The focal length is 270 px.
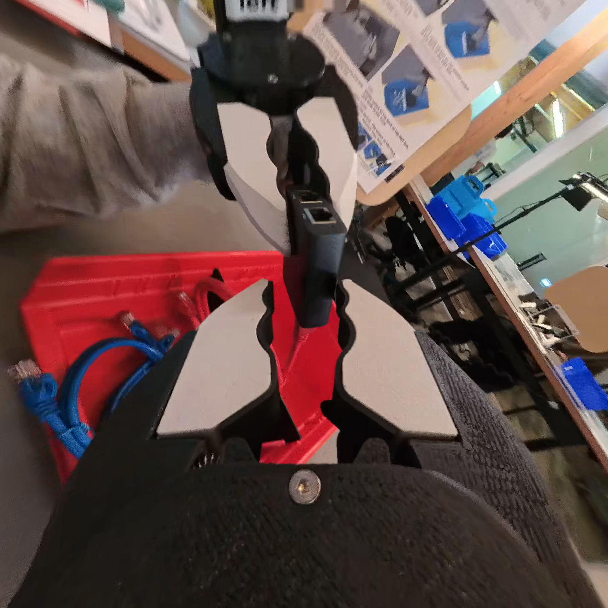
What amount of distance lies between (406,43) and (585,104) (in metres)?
4.281

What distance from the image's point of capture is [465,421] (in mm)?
65

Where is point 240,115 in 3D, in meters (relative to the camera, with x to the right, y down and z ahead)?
(-0.035, -0.103, 0.146)

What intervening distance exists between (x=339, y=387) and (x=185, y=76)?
2.281 ft

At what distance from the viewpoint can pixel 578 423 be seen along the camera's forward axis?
3.742 ft

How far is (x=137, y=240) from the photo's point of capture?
1.119 ft

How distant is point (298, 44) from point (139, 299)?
0.246 metres

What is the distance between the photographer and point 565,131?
2872 mm

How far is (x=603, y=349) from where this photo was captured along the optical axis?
113.3 centimetres

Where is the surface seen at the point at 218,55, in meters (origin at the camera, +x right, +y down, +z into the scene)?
(-0.049, -0.143, 0.153)

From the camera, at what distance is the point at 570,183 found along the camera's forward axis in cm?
119.1

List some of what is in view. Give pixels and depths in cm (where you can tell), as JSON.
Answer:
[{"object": "red cable", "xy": [210, 284]}, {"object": "tray", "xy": [90, 284], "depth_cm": 21.7}, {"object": "coiled blue network cable", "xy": [90, 361]}]

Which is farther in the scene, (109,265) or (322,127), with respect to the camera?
(109,265)

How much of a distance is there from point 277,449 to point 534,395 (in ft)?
5.060

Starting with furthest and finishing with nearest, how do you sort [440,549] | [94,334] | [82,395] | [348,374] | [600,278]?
[600,278] → [94,334] → [82,395] → [348,374] → [440,549]

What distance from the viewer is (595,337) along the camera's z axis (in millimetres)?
1151

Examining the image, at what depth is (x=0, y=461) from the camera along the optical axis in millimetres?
194

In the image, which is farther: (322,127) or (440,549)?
(322,127)
